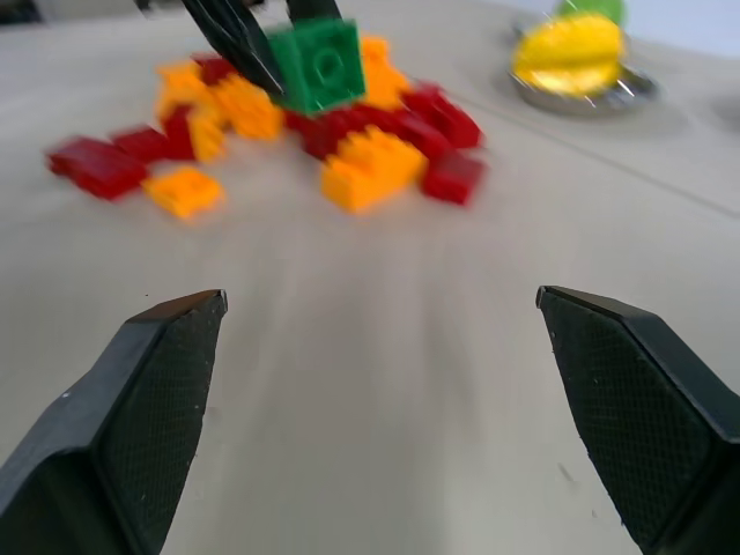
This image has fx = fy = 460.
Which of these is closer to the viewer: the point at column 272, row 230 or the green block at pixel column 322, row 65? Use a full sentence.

Between the point at column 272, row 230 and the green block at pixel column 322, row 65, the lens is nearest to the green block at pixel column 322, row 65.

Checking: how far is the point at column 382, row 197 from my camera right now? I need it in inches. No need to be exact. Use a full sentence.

The point at column 382, row 197 is at a depth of 11 in.

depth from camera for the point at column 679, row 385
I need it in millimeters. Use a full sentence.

Along the camera's viewing axis, the point at column 679, row 385 is 62 mm out.

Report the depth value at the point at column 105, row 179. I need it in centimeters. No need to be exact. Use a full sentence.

From where the picture was taken, the point at column 105, row 179 is about 26 cm away.

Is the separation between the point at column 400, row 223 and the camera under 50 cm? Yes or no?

Yes

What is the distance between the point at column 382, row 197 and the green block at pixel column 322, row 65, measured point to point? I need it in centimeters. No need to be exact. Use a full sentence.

distance from the point at column 382, row 197 to the green block at pixel column 322, row 65 is roughly 10 cm

